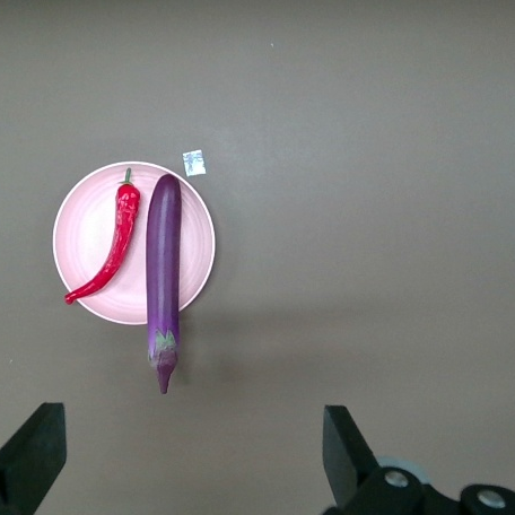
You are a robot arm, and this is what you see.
The actual length of the eggplant seen at (166, 201) is close to 256 millimeters.
In reality, the eggplant seen at (166, 201) is 37 millimeters wide.
The red chili pepper seen at (128, 195) lies at roughly 522 millimeters from the camera.
